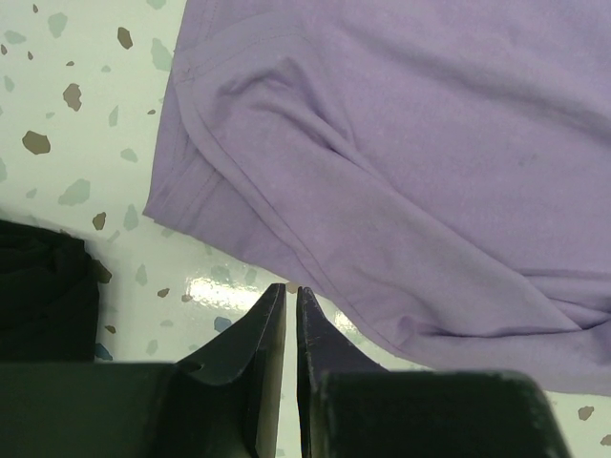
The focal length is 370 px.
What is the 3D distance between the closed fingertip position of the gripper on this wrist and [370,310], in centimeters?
10.6

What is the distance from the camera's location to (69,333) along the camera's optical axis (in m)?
0.216

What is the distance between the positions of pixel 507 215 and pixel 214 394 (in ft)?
0.749

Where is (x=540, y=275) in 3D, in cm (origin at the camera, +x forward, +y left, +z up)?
(23.5, -14.6, -2.7)

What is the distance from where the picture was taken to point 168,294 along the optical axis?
0.803ft

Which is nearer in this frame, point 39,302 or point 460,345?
point 39,302

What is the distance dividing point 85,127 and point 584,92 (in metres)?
0.313

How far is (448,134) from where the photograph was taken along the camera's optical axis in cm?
22.9

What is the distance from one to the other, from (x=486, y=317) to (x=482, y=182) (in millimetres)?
85

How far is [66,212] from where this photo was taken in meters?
0.243

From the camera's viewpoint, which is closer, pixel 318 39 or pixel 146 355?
pixel 318 39

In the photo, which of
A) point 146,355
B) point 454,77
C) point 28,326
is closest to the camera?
point 28,326

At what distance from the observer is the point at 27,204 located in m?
0.243

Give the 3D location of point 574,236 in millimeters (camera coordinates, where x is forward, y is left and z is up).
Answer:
(230, -164, -2)

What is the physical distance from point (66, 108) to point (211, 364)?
240mm

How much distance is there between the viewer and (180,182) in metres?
0.238

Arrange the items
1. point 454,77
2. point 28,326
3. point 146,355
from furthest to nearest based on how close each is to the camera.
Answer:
point 146,355, point 454,77, point 28,326

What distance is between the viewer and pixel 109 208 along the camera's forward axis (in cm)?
24.2

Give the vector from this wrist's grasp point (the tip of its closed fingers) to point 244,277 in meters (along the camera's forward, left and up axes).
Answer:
(0.093, 0.035, -0.005)

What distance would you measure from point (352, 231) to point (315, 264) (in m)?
0.032

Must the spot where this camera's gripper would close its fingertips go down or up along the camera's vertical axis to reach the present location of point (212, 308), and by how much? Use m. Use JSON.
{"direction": "down", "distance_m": 0.026}

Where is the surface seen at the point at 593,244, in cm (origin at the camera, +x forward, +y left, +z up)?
(22.9, -17.5, -0.8)

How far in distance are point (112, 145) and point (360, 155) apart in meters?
0.159

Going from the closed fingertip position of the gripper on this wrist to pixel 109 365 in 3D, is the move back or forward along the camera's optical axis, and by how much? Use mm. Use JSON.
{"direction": "back", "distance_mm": 115}

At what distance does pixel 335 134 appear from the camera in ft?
0.757

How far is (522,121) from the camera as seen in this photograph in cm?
22.6

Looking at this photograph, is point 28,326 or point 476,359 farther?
point 476,359
